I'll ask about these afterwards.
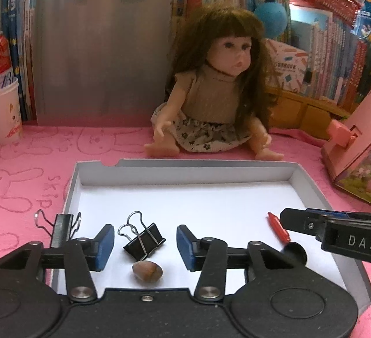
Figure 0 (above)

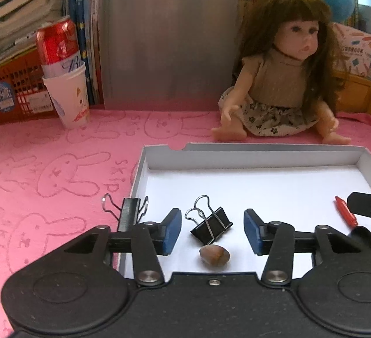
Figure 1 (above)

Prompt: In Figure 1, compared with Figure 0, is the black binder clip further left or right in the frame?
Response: right

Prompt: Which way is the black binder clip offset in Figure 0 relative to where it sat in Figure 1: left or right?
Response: left

